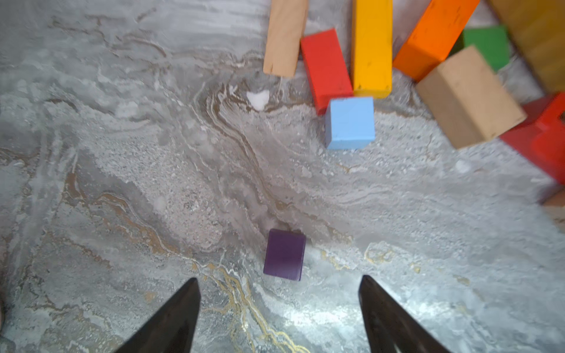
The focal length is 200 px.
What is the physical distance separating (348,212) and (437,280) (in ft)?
0.268

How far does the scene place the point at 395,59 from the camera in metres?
0.162

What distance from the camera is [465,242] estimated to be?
154 millimetres

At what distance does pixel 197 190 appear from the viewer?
0.178 m

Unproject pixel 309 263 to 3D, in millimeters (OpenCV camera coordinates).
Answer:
(24, 69, 163)

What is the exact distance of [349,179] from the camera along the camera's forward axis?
0.546 ft

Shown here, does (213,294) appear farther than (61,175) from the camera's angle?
No

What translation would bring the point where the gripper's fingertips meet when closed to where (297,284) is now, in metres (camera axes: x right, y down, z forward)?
(0.014, 0.035, 0.067)

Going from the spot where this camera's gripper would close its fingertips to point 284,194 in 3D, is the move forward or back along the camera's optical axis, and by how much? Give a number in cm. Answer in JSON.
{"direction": "forward", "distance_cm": 7.5}

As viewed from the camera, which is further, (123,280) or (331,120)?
(123,280)

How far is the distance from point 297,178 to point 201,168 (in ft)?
0.287

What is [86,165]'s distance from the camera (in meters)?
0.190

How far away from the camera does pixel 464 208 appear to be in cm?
15.6

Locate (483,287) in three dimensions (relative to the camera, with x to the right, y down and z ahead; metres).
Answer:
(0.154, 0.081, 0.150)

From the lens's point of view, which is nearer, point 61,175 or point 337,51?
point 337,51

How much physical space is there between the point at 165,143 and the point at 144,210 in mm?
60

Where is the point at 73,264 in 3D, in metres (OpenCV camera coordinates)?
(-0.191, 0.079, 0.182)

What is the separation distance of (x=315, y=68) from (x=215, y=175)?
0.394ft

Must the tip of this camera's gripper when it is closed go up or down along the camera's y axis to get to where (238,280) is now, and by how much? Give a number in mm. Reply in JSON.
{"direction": "down", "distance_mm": 34}

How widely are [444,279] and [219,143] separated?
210 millimetres

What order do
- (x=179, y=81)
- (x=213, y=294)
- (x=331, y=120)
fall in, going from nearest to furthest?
(x=331, y=120) < (x=213, y=294) < (x=179, y=81)

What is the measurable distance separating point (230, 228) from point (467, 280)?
0.624 feet

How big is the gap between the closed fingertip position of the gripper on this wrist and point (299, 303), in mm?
83

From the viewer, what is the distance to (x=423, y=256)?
0.156 m

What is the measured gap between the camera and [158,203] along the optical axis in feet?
0.591

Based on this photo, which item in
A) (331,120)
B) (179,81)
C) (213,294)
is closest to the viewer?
(331,120)

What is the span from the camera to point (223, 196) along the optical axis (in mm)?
175
